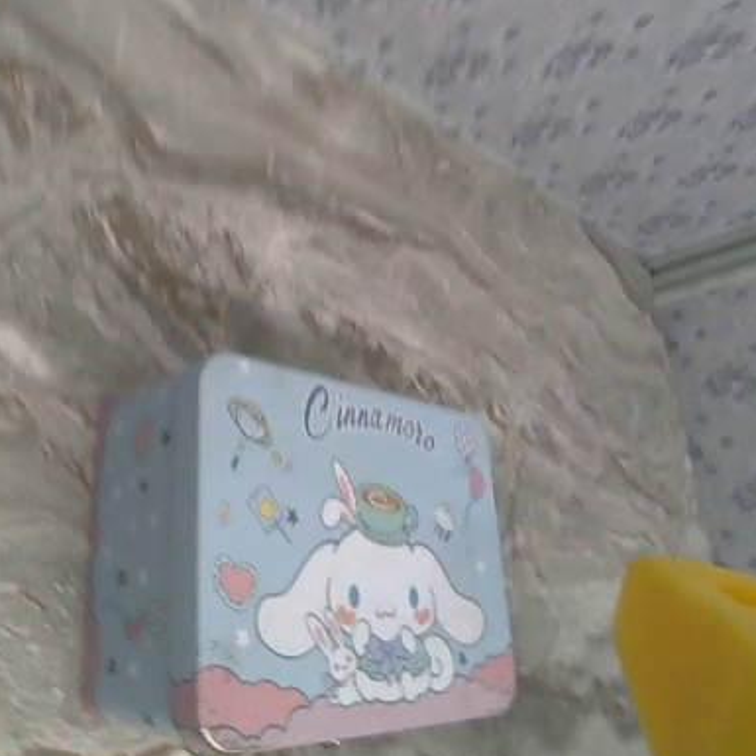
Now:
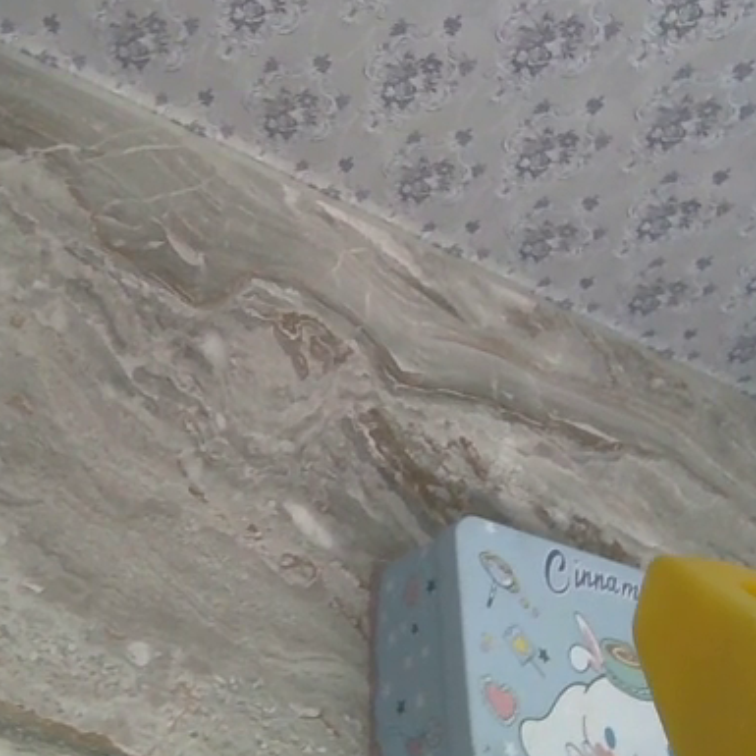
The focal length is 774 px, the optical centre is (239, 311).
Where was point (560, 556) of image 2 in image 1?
[323, 393]
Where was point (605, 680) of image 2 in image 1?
[357, 532]
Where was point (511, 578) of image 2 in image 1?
[264, 427]
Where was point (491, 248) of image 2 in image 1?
out of view
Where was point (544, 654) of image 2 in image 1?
[293, 515]
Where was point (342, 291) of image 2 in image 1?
[86, 29]
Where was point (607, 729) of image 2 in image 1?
[352, 587]
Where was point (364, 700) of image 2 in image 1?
[81, 561]
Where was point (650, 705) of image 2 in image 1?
[402, 551]
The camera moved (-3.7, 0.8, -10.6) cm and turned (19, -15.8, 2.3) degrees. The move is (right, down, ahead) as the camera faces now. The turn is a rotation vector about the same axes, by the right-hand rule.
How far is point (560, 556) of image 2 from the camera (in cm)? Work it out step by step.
Match in image 1: (323, 393)
Lens distortion: small
With the camera's turn undone = (323, 393) rotated by (-19, 15.8, -2.3) degrees = (585, 683)
Parallax in y = 683 - 556 = 127 px
Pixels from centre = 683 - 311 = 372 px
Depth = (focal length · move down - pixels from centre · move ahead) / parallax = (774 · 0.8 - 372 · (-10.6)) / 127 = (619.2 - (-3943.2)) / 127 = 4562.4 / 127 = 35.9 cm
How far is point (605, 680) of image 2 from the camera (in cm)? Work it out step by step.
Match in image 1: (357, 532)
Lens distortion: small
With the camera's turn undone = (357, 532) rotated by (-19, 15.8, -2.3) degrees = (657, 883)
Parallax in y = 883 - 680 = 203 px
Pixels from centre = 883 - 311 = 572 px
Depth = (focal length · move down - pixels from centre · move ahead) / parallax = (774 · 0.8 - 572 · (-10.6)) / 203 = (619.2 - (-6063.2)) / 203 = 6682.4 / 203 = 32.9 cm
